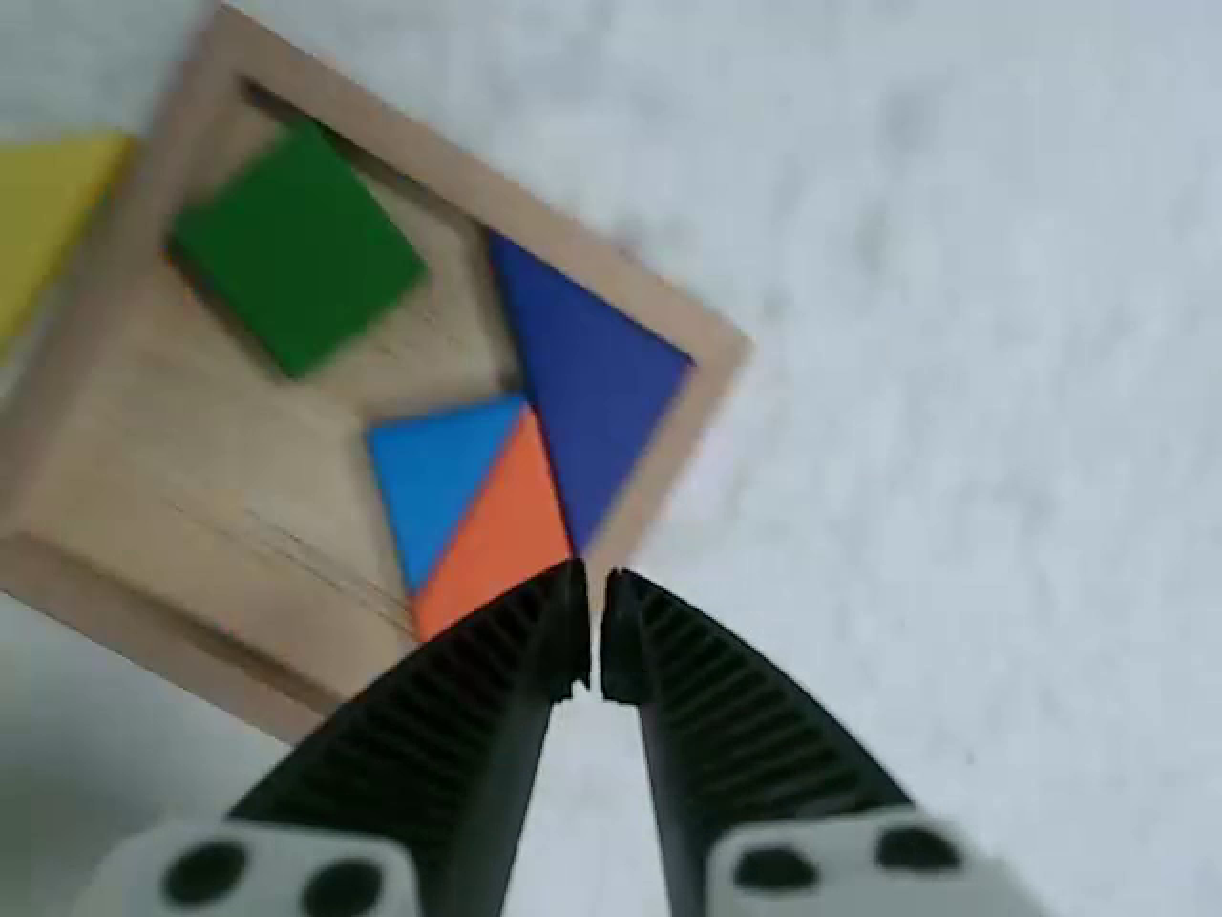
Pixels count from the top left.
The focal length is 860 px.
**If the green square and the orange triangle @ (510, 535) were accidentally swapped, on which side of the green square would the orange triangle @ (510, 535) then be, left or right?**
left

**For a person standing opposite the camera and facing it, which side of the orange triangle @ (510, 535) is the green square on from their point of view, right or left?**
right

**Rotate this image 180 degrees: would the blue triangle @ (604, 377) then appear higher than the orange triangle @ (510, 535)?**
no

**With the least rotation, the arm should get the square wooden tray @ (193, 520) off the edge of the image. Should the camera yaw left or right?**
right

